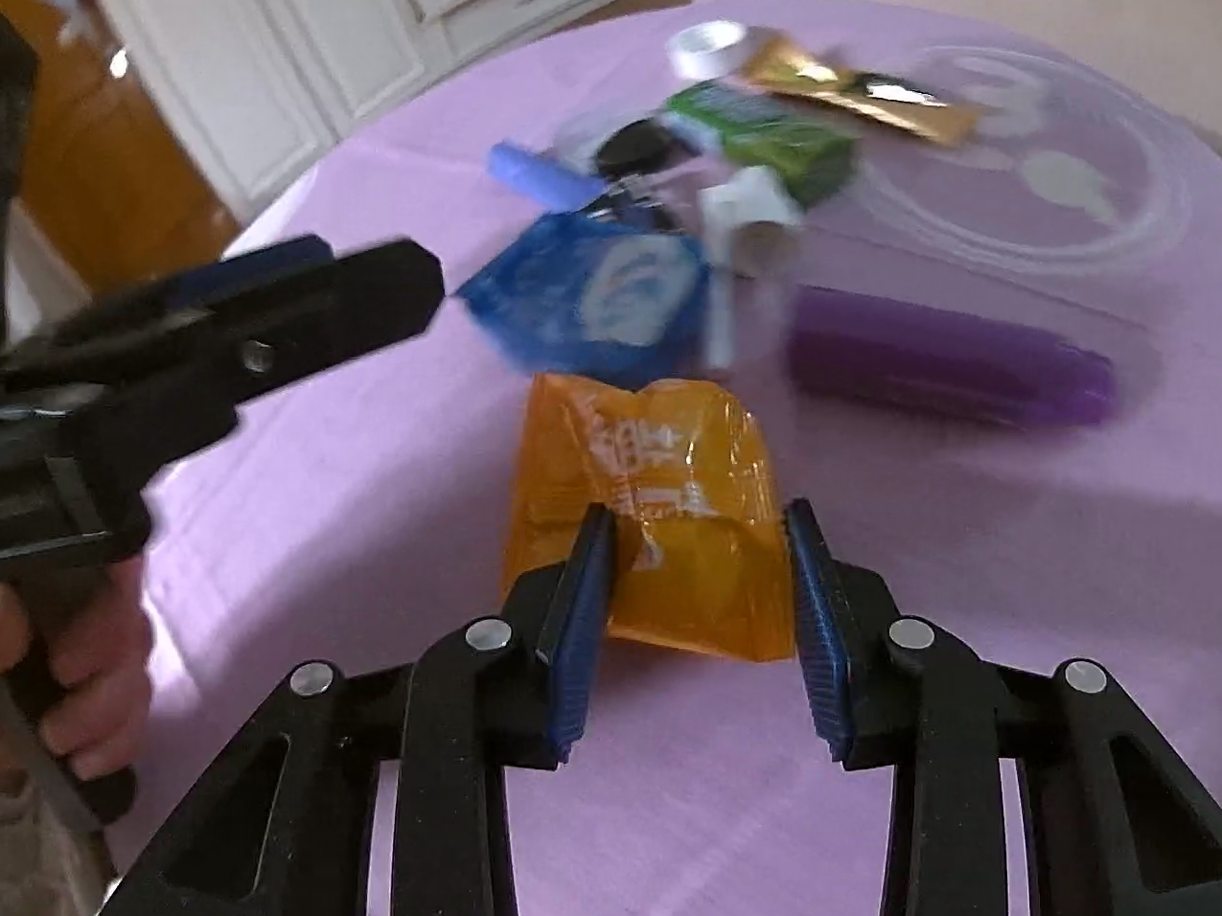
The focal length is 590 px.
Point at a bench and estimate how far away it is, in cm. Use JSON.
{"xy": [1118, 606], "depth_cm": 9.9}
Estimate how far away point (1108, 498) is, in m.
0.114
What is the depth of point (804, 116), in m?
0.198
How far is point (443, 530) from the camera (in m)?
0.147
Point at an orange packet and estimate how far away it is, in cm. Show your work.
Position in the image: (653, 509)
Edges: (645, 644), (670, 380)
Size in the image = sqrt((670 - 645)^2 + (644 - 380)^2) = 265 px
Actual size ≈ 5.6 cm
Depth = focal length * actual size / size in the image = 590 * 5.6 / 265 = 12.5 cm
